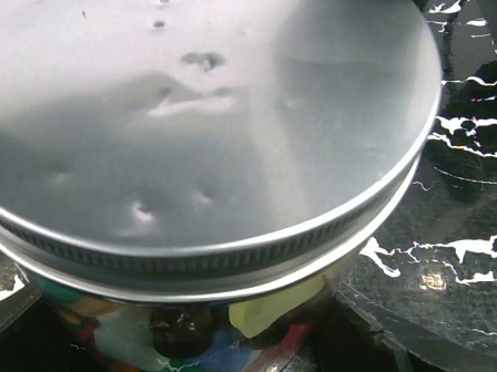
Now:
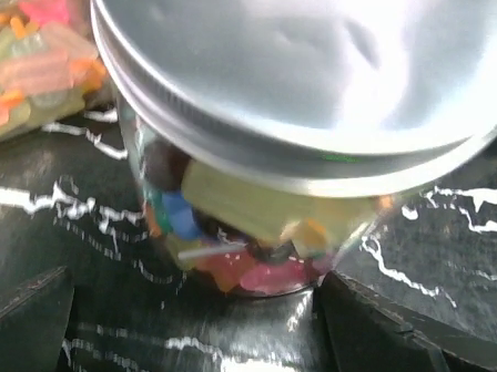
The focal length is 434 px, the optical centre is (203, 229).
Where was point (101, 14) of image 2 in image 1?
moved
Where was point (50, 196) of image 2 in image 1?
[11, 288]
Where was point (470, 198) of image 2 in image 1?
[452, 250]
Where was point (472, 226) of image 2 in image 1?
[458, 279]
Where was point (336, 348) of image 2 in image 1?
out of view
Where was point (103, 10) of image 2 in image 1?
moved
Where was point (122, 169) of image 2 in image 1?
hidden
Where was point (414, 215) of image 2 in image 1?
[396, 272]
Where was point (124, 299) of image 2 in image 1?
out of view
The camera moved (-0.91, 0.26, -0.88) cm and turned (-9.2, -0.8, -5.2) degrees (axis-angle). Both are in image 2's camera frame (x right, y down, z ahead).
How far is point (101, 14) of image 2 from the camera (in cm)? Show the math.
Same point in image 1: it moved, so can't triangulate
Depth ≈ 6.7 cm
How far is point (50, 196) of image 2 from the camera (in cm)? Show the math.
Same point in image 1: (11, 288)
Lens distortion: small
Corrected for the turn = (11, 288) rotated by (9.2, 0.8, 5.2) degrees = (18, 201)
Disparity in x = 18 - 50 = -32 px
Pixels from centre = 18 - 203 = -185 px
Depth = (focal length * move right - pixels from centre * move ahead) / disparity = (434 * (-0.91) - (-185) * (-0.88)) / (-32) = (-394.94 - 162.8) / (-32) = -557.74 / (-32) = 17.4 cm
